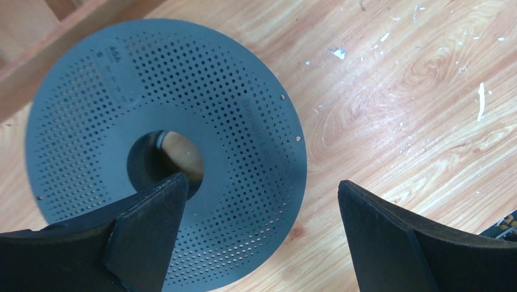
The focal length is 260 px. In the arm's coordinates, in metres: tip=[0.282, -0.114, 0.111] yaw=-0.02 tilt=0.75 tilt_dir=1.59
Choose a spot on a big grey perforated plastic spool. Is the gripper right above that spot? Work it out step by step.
Big grey perforated plastic spool: at (244, 121)
Going straight down, the gripper lands at: (264, 169)
Gap right in the image ≈ -0.015 m
Gap up in the image ≈ 0.033 m
Image right, in the arm's axes = (cos(yaw), sin(yaw)) = (cos(-0.02), sin(-0.02)) = (1.000, -0.020)
Image up, in the arm's axes = (-sin(yaw), cos(yaw)) = (0.020, 1.000)
Move = gap right * image right + gap up * image up = -0.015 * (1.000, -0.020) + 0.033 * (0.020, 1.000) = (-0.014, 0.033) m
New position = tip + move = (0.282, -0.114) + (-0.014, 0.033) = (0.268, -0.081) m
Distance to move = sqrt((-0.014)^2 + 0.033^2) = 0.036 m
Lined up (within 0.02 m)? 0.036 >= 0.02, so no
